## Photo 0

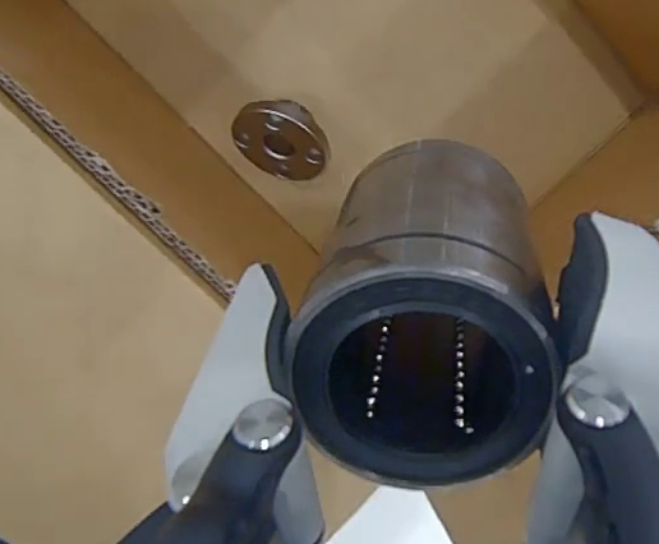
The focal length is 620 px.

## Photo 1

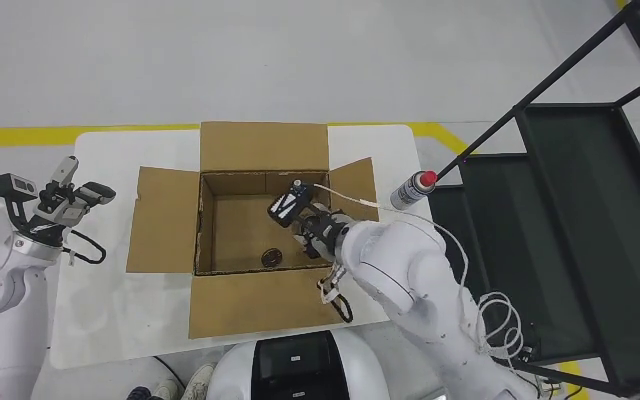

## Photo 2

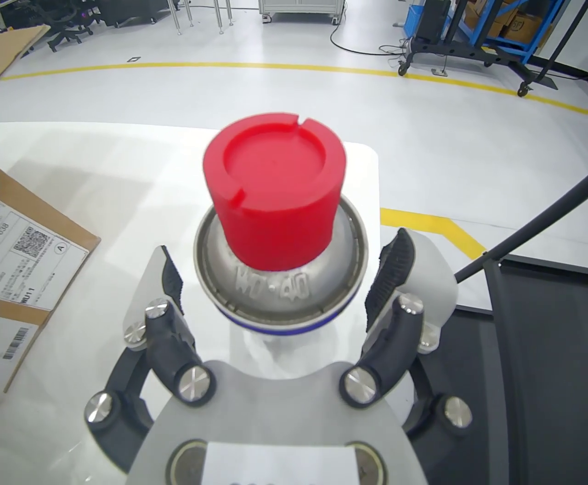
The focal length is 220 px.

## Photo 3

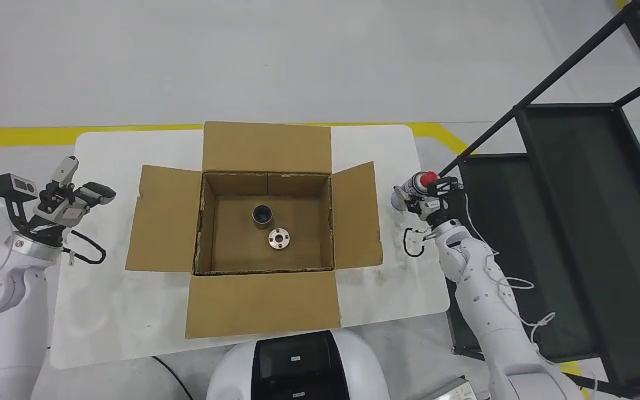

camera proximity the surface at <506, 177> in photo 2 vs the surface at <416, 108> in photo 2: surface at <506, 177> in photo 2
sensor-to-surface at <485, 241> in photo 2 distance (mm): 915
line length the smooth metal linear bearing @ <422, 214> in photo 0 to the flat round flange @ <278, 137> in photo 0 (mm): 252
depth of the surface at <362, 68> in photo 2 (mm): 1802
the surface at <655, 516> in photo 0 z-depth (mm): 68
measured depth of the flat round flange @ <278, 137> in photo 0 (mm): 350
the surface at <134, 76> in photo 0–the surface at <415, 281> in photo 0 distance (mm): 320
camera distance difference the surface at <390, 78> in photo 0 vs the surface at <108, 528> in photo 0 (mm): 116
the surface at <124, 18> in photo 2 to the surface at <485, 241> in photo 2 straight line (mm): 4814
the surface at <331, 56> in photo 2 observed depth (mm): 1948
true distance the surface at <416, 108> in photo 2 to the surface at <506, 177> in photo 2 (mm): 731
